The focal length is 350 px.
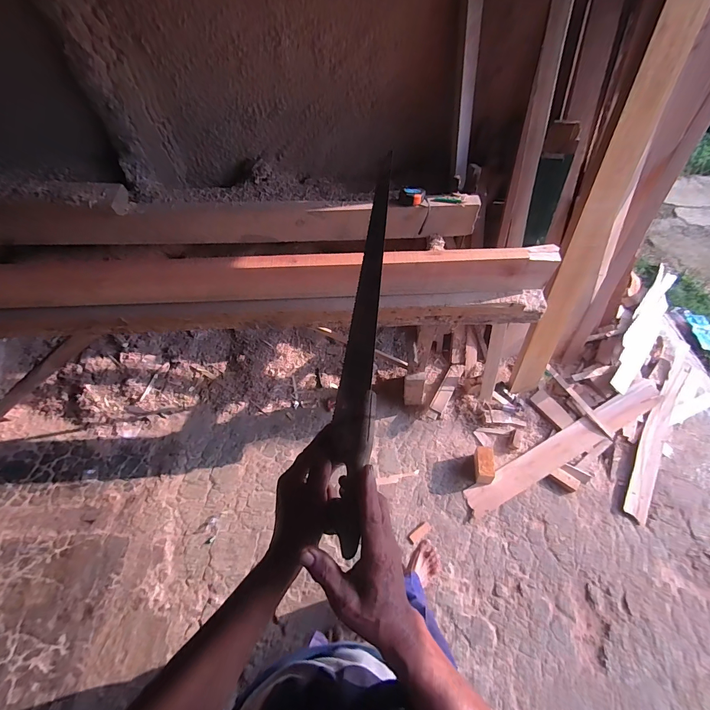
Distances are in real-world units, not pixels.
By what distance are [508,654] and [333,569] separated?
1.177 m

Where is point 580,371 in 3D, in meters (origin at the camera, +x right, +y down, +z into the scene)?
(1.015, 0.076, 1.568)

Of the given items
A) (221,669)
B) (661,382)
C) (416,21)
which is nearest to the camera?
(221,669)

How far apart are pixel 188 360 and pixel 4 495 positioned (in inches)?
31.83

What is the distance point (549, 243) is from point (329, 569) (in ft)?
4.581

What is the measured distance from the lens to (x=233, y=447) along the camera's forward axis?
1448 millimetres

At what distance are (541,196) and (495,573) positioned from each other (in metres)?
1.294

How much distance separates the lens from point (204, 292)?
943 millimetres

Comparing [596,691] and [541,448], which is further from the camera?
[541,448]

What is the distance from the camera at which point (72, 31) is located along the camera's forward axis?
97.2 centimetres

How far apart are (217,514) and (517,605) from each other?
1.094 m

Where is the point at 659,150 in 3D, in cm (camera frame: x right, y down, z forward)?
(102.5, -68.7, 117.4)

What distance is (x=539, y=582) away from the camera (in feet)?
3.976

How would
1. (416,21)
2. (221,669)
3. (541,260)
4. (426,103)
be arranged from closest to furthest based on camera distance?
(221,669), (541,260), (416,21), (426,103)

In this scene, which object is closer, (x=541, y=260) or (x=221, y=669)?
(x=221, y=669)

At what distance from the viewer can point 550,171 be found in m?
1.106

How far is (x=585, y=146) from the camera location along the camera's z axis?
1.187 meters

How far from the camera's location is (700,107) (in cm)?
109.8

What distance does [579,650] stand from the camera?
111.1 cm

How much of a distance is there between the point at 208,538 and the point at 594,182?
1.733 metres

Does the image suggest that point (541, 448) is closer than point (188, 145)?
No

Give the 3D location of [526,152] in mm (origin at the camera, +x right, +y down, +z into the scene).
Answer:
(513, -607, 1047)

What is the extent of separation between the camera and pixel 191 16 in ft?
3.200
